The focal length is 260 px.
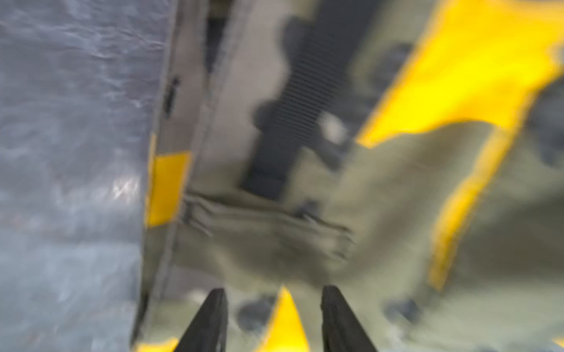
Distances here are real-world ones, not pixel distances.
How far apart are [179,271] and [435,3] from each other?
12.6 centimetres

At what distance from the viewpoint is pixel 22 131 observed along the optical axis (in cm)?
7.4

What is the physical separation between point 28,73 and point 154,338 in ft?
0.35

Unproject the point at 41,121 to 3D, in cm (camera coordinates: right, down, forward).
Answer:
(-7.2, -1.5, 7.4)

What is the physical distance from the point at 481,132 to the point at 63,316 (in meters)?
0.18

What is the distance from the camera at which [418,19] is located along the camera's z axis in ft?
0.26

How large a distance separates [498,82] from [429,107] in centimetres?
2.6

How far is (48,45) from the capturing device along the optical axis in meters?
0.07

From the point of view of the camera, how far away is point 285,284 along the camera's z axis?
0.434 ft

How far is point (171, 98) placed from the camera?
0.266ft

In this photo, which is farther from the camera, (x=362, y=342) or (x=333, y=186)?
(x=333, y=186)

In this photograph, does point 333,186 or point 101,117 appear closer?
point 101,117

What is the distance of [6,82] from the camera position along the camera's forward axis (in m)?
0.07

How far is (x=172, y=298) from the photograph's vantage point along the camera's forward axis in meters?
0.11

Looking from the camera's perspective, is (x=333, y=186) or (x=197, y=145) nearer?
(x=197, y=145)

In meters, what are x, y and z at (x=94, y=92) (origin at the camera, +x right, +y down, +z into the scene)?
(-0.057, -0.024, 0.075)

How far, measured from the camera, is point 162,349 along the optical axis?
12.4 centimetres

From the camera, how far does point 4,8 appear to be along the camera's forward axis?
61 mm

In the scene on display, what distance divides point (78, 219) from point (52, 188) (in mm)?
13

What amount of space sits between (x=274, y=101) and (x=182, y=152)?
0.04 metres

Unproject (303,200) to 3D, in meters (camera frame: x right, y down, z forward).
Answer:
(0.009, 0.009, 0.113)
